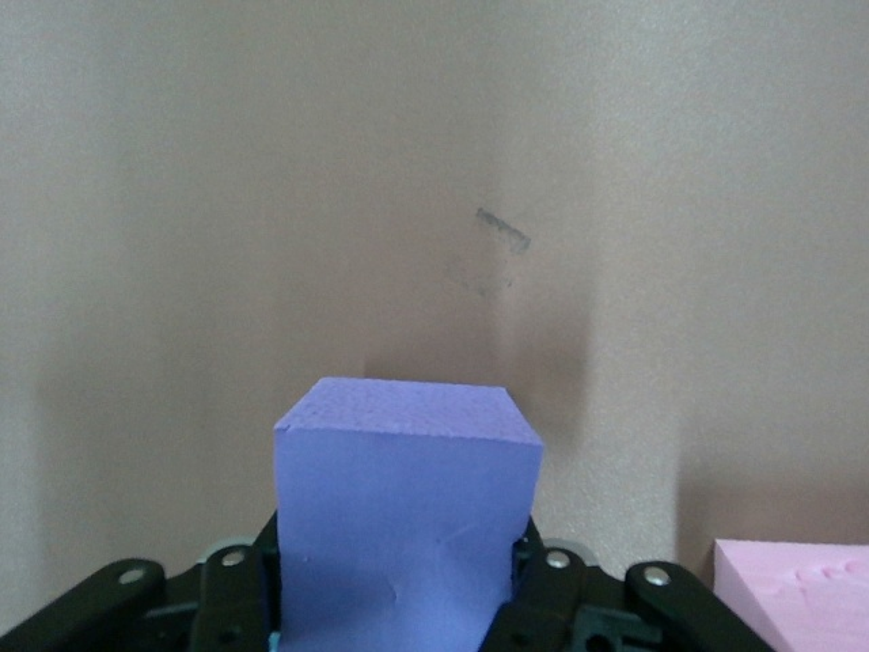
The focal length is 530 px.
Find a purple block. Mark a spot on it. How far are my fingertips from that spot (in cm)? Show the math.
Where the fingertips would meet: at (405, 530), depth ≈ 16.4 cm
Purple block: at (405, 481), depth ≈ 11.7 cm
Forward = object depth − fingertip depth = 11.7 − 16.4 = -4.7 cm
Right of the fingertips ≈ 0.3 cm
Down from the fingertips ≈ -2.9 cm
Distance = √(forward² + right² + down²) = √((-4.7)² + 0.3² + (-2.9)²) = 5.5 cm
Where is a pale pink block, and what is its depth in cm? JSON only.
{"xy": [801, 594], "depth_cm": 14.2}
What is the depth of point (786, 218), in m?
0.158
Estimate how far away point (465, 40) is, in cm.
16.5
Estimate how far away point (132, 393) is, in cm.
19.4
